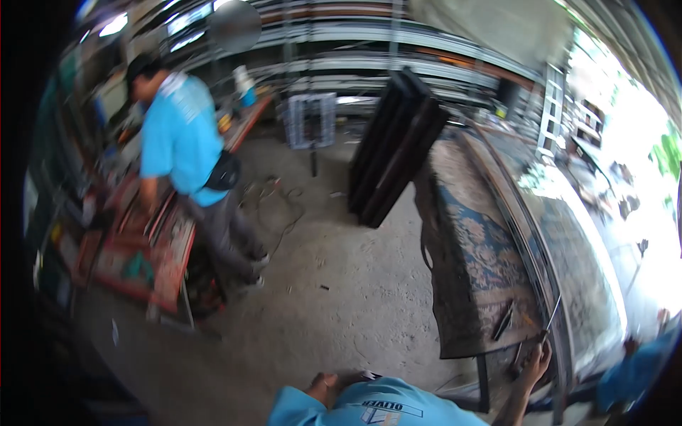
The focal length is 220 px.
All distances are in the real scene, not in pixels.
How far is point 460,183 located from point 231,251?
1363mm

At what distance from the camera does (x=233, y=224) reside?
1.076m

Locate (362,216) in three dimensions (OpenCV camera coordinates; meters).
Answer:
(0.012, 0.054, 1.711)

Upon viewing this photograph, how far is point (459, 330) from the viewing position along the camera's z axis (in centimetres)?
70.6

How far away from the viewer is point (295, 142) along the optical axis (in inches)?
98.00

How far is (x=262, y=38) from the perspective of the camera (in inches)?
66.41

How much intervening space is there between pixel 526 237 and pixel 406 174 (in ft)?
2.818

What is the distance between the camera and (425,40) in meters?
1.734

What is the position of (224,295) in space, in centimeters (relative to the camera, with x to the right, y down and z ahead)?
(-96.0, 60.9, 123.4)

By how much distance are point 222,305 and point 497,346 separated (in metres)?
1.608

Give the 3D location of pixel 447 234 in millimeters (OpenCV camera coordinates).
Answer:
(385, 114, 921)

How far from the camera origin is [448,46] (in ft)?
5.817

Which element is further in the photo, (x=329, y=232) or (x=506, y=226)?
(x=329, y=232)

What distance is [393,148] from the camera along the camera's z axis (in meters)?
1.338

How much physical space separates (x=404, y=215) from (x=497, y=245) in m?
1.050

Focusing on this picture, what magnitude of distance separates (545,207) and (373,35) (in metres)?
2.073

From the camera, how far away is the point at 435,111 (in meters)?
1.050

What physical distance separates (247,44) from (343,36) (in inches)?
61.94

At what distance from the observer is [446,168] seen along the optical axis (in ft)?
3.780
